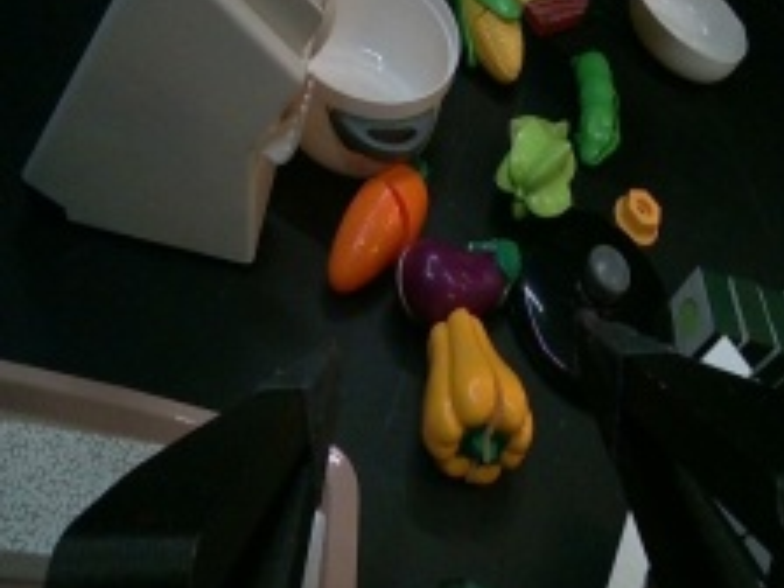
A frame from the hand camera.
**Question:** If you rotated this photo by 180 degrees, would the yellow pepper at <477, 418> be the higher of the two, compared with the white knife block at <162, 131>?
**Answer:** Yes

**Question:** To slide the white knife block at <162, 131> horizontally in the image until it touches the yellow pepper at <477, 418>, which way does the white knife block at <162, 131> move, left or right?
**Answer:** Right

**Question:** Is a right pan the correct fix for the white knife block at <162, 131> being off-centre?
**Answer:** No

